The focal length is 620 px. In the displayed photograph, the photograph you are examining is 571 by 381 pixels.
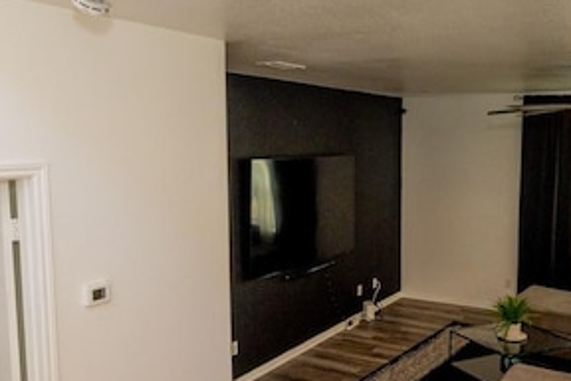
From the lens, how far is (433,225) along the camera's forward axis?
7.72m

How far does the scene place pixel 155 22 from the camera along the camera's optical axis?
2.88 m

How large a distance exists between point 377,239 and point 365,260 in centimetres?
39

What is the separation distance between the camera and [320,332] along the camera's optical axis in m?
6.31

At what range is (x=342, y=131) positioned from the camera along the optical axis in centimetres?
653

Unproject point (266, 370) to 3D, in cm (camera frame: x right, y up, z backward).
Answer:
(-15, -161, -556)

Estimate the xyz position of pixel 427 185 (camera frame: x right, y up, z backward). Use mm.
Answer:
(1814, 59, -7761)

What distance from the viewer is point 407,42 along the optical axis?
3.35 metres

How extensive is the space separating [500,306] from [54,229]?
3.58m

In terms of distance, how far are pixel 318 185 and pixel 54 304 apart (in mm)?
3539

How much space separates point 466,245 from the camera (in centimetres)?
747

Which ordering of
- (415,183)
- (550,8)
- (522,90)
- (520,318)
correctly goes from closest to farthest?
(550,8)
(520,318)
(522,90)
(415,183)

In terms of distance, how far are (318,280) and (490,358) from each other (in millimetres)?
1857

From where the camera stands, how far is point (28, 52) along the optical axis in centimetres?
245

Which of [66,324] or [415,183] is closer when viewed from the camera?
[66,324]

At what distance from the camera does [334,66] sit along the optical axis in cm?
455

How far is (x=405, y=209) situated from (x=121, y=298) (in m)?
5.54

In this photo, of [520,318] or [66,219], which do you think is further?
[520,318]

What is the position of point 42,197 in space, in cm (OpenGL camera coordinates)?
(-94, -3, -254)

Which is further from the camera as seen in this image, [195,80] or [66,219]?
[195,80]

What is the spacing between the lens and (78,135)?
2.66 metres

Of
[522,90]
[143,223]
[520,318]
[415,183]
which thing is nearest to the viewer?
[143,223]

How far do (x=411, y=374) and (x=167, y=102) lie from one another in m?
3.47
